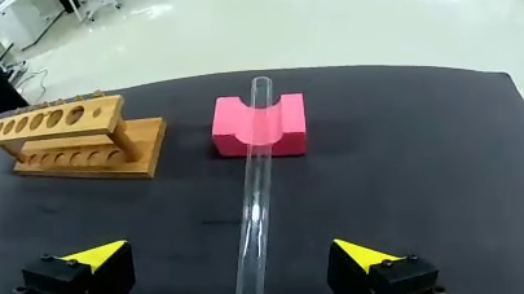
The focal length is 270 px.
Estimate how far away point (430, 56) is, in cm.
138.4
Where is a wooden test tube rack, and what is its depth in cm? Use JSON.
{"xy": [66, 128], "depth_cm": 20.3}
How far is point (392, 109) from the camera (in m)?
0.256
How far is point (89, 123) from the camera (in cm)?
19.9
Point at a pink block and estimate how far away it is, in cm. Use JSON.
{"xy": [282, 131], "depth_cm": 22.2}
